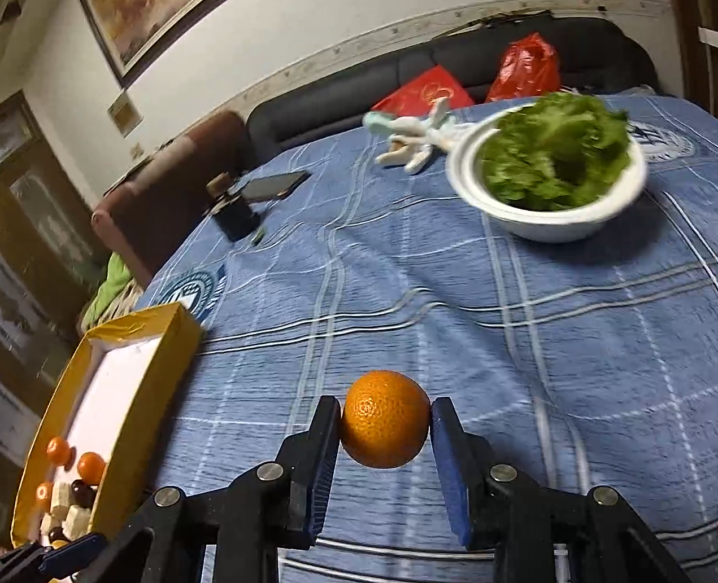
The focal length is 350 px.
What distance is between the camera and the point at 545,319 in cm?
18.4

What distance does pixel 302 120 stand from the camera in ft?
4.618

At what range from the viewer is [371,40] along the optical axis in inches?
50.67

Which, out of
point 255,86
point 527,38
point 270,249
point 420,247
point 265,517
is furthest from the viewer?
point 255,86

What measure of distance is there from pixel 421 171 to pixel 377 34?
1.342 metres

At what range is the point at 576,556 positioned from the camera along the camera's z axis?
0.162 ft

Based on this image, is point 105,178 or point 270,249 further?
point 105,178

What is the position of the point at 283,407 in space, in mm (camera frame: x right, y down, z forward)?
(-51, 76, 217)

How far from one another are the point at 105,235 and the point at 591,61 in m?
2.006

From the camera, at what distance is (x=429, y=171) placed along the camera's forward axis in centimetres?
38.7

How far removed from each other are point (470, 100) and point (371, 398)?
109.3 centimetres

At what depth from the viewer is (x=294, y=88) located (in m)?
1.547

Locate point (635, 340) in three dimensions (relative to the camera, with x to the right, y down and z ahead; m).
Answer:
(0.152, 0.024, 0.146)

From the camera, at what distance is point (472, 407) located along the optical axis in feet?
0.539

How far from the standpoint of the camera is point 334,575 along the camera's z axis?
0.126 m

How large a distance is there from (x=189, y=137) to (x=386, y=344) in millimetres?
1672

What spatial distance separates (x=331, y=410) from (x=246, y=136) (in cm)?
178.1

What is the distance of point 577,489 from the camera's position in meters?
0.101

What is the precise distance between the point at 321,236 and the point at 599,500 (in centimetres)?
33.0

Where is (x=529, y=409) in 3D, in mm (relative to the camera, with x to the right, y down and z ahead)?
(74, 51, 132)

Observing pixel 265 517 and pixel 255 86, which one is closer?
pixel 265 517

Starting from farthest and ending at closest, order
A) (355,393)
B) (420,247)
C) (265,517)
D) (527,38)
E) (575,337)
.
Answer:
(527,38)
(420,247)
(575,337)
(355,393)
(265,517)

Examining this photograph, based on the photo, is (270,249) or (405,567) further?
(270,249)
